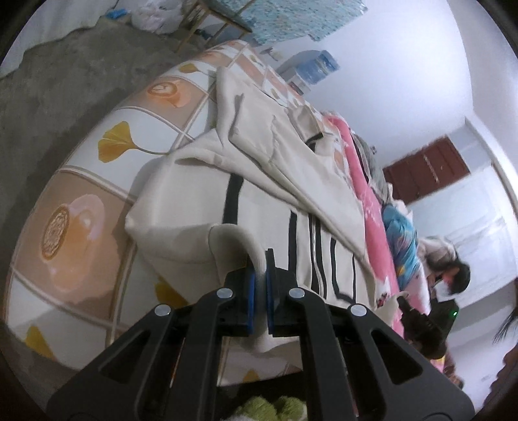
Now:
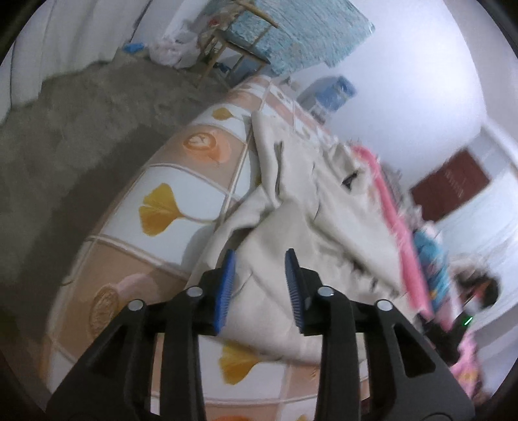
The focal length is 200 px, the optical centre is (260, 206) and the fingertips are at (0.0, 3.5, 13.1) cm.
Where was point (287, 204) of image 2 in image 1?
[239, 146]
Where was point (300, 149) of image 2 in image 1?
[262, 103]
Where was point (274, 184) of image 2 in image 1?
[228, 128]
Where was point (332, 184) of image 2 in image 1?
[292, 138]
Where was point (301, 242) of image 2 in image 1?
[251, 183]
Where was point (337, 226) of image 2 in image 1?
[293, 177]
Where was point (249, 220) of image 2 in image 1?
[196, 152]
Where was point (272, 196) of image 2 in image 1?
[224, 137]
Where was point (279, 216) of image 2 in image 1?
[229, 155]
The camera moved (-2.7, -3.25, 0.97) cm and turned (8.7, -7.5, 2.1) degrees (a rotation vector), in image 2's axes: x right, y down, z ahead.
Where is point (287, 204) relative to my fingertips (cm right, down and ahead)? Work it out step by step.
In image 1: (239, 146)
Lens distortion: too large to triangulate
Estimated depth ≈ 21.1 cm
Right of the camera = (x - centre x) × depth / focal length = (287 - 260) × 21.1 / 200 = 2.8 cm
Down from the camera = (y - centre y) × depth / focal length = (204 - 206) × 21.1 / 200 = -0.2 cm
From the fingertips = (right, down, depth) - fingertips = (2.8, -0.2, 21.1) - (0.0, 3.5, 13.1) = (2.8, -3.7, 8.0) cm
Between the fingers? no
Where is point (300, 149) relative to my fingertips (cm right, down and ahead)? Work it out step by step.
In image 1: (262, 103)
Lens distortion: too large to triangulate
Estimated depth ≈ 31.7 cm
Right of the camera ≈ 6.6 cm
Down from the camera ≈ -9.4 cm
From the fingertips = (right, down, depth) - fingertips = (6.6, -9.4, 31.7) - (0.0, 3.5, 13.1) = (6.6, -12.9, 18.6) cm
Between the fingers? no
